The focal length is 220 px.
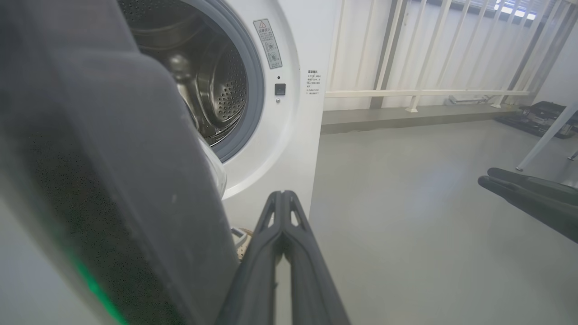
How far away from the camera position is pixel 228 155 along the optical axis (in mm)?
476

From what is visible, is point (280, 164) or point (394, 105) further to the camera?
point (394, 105)

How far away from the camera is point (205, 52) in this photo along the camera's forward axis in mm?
570

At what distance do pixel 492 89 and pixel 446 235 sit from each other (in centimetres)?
161.5

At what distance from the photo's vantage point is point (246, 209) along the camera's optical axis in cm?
53.8

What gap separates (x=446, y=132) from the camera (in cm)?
150.7

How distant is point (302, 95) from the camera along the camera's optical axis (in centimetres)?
44.5

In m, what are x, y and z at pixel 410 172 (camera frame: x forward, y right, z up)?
(1.047, 0.570, -0.068)

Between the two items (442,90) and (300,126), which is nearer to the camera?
(300,126)

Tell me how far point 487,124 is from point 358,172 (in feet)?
4.587

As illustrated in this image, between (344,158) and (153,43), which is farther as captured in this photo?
(344,158)

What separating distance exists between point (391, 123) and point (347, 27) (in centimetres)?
67.1

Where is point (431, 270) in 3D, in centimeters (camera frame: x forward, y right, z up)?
(60.9, 39.4, -31.0)

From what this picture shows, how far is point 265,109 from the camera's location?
1.476 ft

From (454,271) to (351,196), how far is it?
38.2 centimetres

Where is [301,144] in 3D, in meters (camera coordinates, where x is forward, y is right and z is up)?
(0.502, 0.030, 0.029)

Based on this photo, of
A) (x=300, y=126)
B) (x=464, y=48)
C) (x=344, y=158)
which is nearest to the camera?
(x=300, y=126)

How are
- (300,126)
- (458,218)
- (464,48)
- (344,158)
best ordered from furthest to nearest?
1. (464,48)
2. (344,158)
3. (458,218)
4. (300,126)

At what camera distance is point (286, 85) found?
0.438 m

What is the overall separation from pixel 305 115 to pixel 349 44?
3.629 feet

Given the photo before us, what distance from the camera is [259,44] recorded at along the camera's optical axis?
1.259 feet

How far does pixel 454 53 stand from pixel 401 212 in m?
1.239

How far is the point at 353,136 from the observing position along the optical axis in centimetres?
138.0
